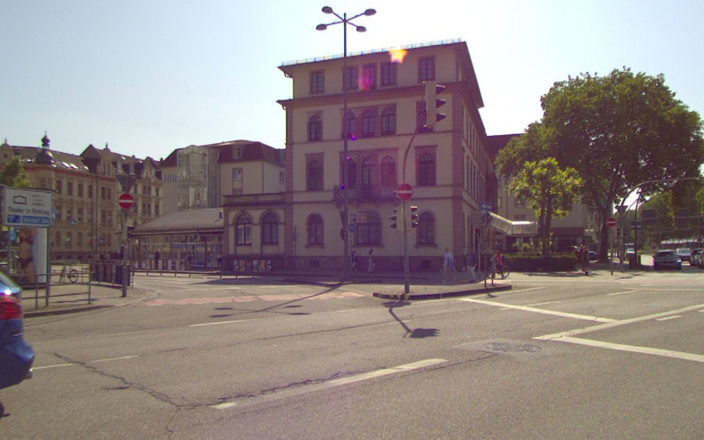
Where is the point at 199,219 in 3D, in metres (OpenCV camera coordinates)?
(-15.76, -0.03, 55.16)

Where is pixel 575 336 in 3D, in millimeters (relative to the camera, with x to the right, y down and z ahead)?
(3621, 1817, 8923)

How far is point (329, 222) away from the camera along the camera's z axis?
41.8 metres

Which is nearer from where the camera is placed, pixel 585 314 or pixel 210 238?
pixel 585 314

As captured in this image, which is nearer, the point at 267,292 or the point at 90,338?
the point at 90,338

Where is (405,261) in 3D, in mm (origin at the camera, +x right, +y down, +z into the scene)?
(3881, 2914, 39713)

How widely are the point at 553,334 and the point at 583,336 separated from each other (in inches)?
17.6

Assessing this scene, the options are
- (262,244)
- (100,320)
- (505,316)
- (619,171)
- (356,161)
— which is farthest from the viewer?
(619,171)

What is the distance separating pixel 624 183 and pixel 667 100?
35.4 ft

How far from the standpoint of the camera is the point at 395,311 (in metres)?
13.7

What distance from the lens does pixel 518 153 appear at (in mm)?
58639

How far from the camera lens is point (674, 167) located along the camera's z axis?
53.1 m

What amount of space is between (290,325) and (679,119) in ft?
173

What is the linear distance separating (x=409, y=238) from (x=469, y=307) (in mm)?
25465

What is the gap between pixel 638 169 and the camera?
2043 inches

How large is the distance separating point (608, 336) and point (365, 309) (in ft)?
21.6

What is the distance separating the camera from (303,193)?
42.5 metres

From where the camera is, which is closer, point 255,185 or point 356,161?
point 356,161

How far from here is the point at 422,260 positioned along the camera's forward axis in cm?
3934

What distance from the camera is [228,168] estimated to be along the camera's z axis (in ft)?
251

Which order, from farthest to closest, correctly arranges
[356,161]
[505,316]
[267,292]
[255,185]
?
[255,185] > [356,161] > [267,292] > [505,316]

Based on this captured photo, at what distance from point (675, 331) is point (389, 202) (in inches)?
1220

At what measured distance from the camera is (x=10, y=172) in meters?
66.7
